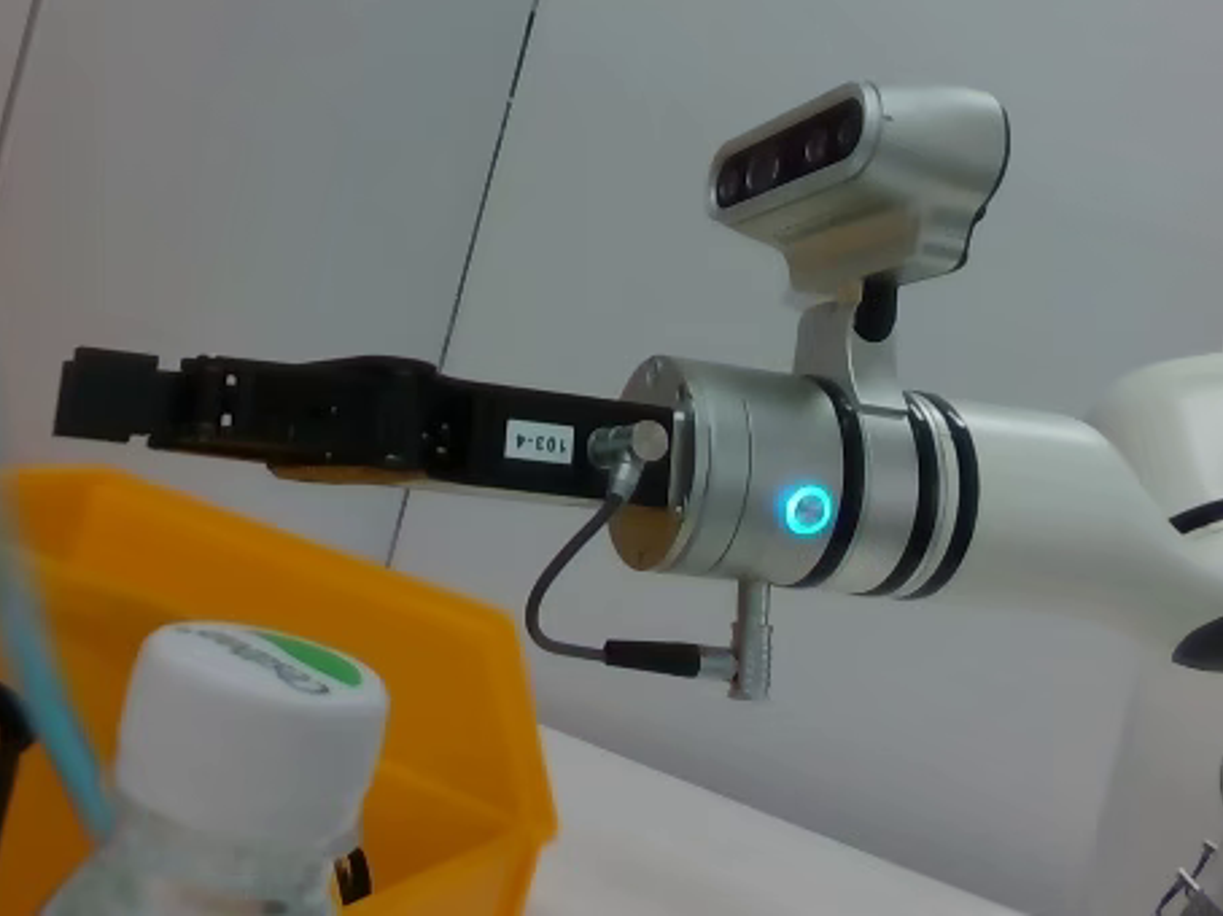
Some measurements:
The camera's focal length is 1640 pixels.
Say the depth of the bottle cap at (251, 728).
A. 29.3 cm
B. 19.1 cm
B.
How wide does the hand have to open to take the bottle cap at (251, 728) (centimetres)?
3.1 cm
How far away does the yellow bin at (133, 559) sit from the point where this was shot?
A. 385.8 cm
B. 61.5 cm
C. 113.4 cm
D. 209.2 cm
B.
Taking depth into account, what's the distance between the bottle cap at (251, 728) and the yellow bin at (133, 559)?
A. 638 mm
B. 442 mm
B.
